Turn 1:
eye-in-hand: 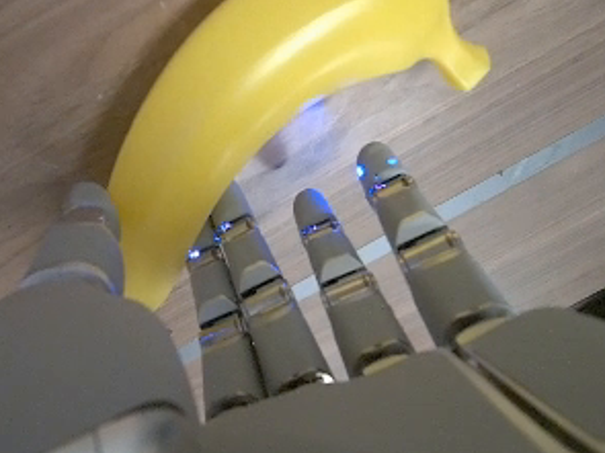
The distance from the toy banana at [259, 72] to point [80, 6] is 5.3 centimetres.
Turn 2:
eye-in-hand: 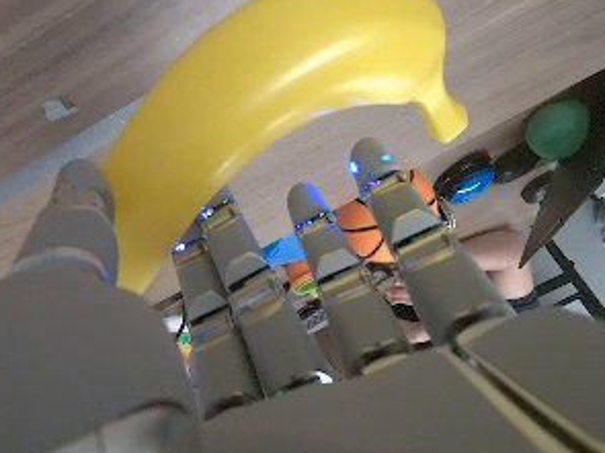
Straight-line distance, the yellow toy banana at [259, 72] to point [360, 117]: 29.9 centimetres.
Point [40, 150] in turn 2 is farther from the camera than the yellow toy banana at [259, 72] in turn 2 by 13.7 centimetres.
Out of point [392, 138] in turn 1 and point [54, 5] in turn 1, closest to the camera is point [54, 5] in turn 1.
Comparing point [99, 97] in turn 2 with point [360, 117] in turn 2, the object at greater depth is point [360, 117] in turn 2.
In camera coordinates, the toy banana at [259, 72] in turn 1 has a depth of 12.1 centimetres.
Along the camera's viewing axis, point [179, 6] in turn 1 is 13.5 centimetres out.
